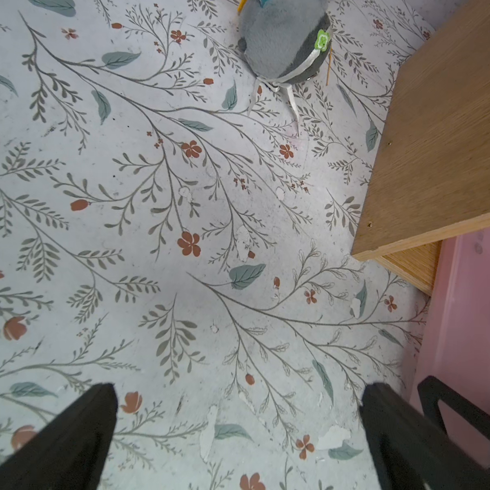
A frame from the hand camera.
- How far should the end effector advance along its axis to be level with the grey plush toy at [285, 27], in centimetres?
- 19.4 centimetres.
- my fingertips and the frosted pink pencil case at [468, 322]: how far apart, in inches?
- 9.4 inches.
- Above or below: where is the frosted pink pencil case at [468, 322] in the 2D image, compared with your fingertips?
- Above.
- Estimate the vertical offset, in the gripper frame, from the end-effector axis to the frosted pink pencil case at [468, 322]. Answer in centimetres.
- Down by 7.7 centimetres.
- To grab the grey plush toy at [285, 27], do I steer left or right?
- Right.
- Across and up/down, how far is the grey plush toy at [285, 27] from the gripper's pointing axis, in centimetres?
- Right by 3.0 centimetres / up by 13.1 centimetres.
